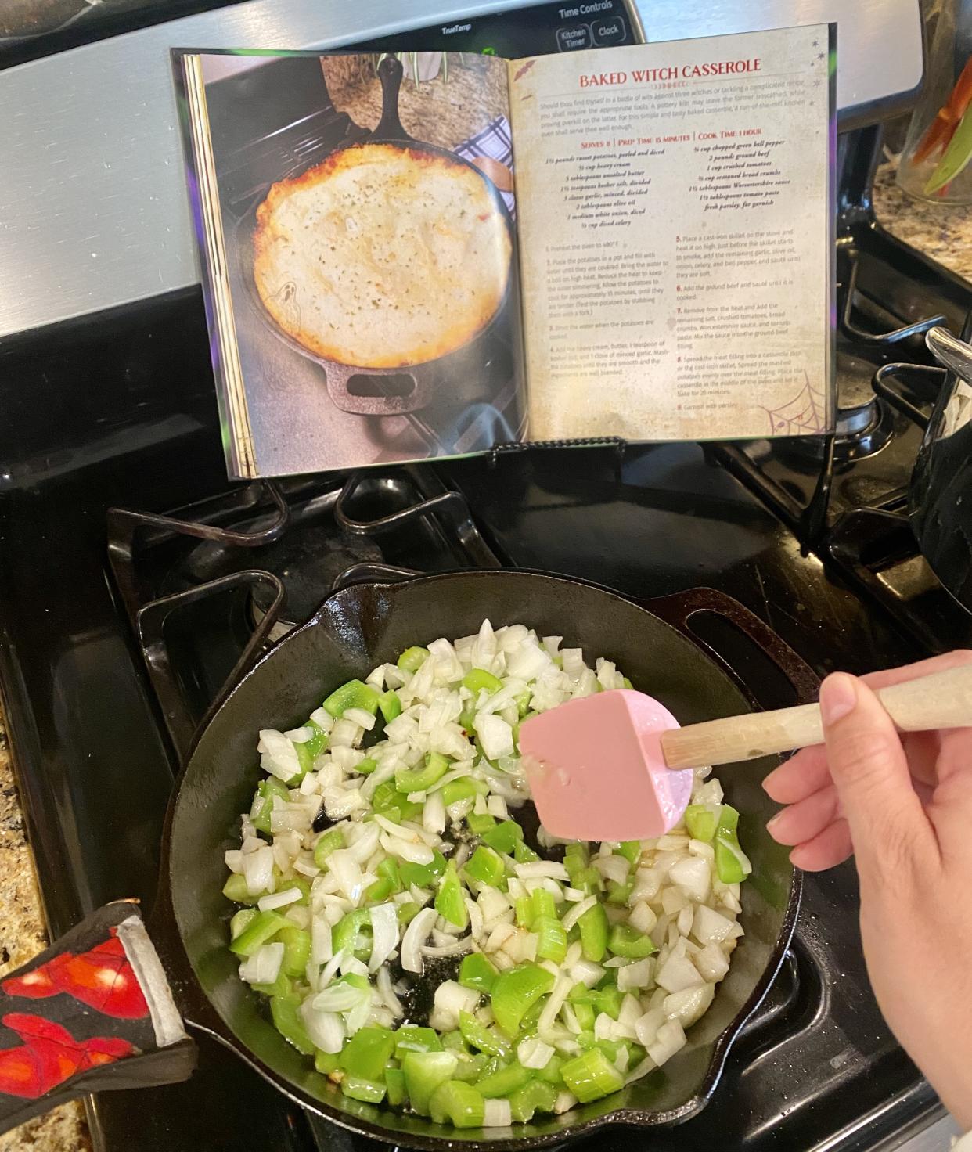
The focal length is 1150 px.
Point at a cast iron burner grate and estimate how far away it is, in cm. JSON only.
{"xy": [270, 571], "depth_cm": 71.0}
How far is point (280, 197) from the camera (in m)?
0.651
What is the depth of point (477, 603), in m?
0.673
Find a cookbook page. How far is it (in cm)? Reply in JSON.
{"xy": [357, 256], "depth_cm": 66.5}
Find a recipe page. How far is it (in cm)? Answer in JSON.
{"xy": [678, 235], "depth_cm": 68.0}
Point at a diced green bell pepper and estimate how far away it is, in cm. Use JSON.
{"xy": [730, 848], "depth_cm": 60.0}
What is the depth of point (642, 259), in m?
0.684
